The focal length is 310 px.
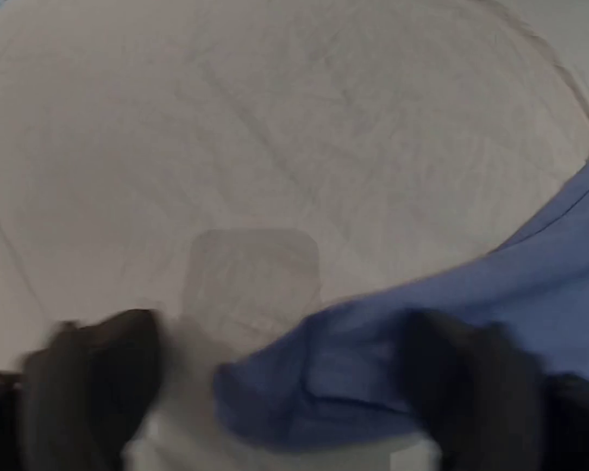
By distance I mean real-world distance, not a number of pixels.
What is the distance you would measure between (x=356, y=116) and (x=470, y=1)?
233 millimetres

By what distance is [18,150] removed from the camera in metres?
0.14

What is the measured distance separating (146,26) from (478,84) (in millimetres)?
247

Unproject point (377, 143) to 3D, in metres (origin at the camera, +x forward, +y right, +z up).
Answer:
(0.142, 0.041, 0.044)

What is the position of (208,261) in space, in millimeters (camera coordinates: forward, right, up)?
(119, -34, -11)

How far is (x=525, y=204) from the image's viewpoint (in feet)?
0.43

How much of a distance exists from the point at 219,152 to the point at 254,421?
4.49 inches

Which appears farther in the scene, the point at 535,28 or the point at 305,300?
the point at 535,28

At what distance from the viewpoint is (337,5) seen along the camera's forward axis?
0.634ft

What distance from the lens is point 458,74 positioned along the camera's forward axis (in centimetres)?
16.6

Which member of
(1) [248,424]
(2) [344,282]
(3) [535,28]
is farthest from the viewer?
(3) [535,28]

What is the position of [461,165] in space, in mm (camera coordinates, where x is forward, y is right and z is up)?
(139, 85, 32)

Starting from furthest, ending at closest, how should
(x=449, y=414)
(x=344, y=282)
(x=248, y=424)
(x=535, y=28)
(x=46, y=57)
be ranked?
(x=535, y=28), (x=46, y=57), (x=344, y=282), (x=248, y=424), (x=449, y=414)

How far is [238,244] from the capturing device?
4.82 inches

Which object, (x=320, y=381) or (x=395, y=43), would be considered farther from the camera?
(x=395, y=43)

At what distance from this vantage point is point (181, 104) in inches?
5.85

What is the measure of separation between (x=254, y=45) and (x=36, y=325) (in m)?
0.20

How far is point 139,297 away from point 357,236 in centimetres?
9.1

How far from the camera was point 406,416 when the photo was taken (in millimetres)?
100

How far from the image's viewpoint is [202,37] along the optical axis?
0.17m

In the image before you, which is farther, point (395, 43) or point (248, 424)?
point (395, 43)

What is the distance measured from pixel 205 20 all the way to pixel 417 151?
17.6 cm

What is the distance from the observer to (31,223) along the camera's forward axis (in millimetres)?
120
